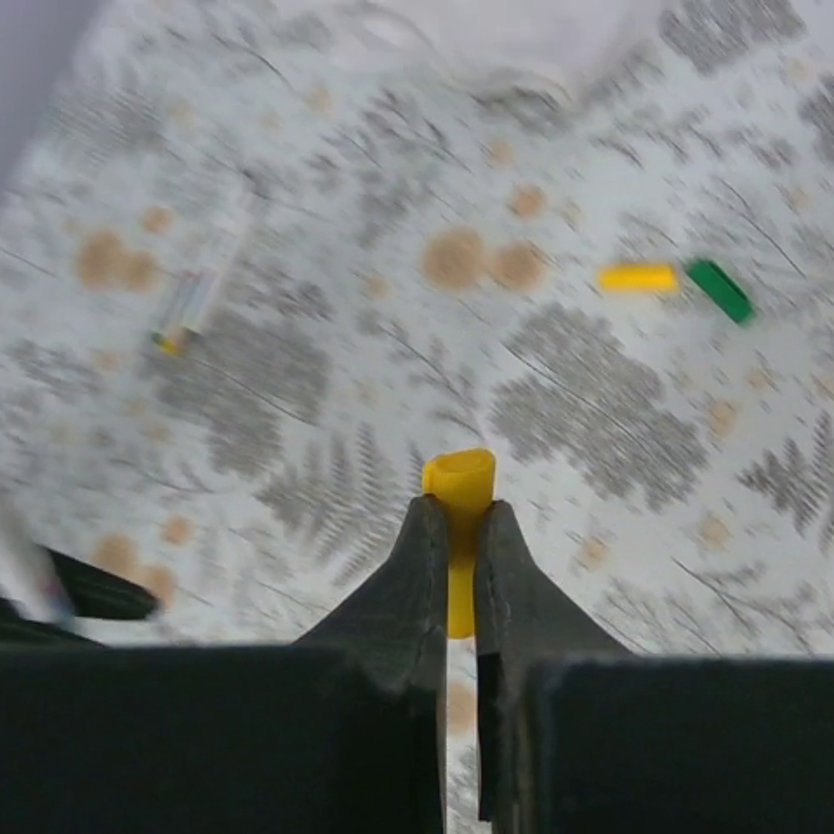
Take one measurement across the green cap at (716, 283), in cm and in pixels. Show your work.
Actual span ~ 4.1 cm
Edge pixels: (692, 261), (750, 316)
Apparent span = sqrt((750 - 692)**2 + (316 - 261)**2) = 80 px
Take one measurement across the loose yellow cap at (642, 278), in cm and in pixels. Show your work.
Actual span ~ 4.2 cm
Edge pixels: (596, 278), (676, 278)
Apparent span = 676 - 596 = 80 px
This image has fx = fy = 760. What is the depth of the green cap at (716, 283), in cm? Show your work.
Distance from the camera = focal length * actual span / apparent span = 760 * 4.1 / 80 = 38.9 cm
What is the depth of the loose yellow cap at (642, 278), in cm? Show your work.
Distance from the camera = focal length * actual span / apparent span = 760 * 4.2 / 80 = 39.9 cm
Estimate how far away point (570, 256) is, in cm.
42.5
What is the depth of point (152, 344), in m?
0.52
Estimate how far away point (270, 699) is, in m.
0.03
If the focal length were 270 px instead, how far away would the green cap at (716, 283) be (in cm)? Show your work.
Distance from the camera = focal length * actual span / apparent span = 270 * 4.1 / 80 = 13.8 cm
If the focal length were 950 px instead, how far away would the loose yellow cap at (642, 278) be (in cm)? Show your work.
Distance from the camera = focal length * actual span / apparent span = 950 * 4.2 / 80 = 49.9 cm
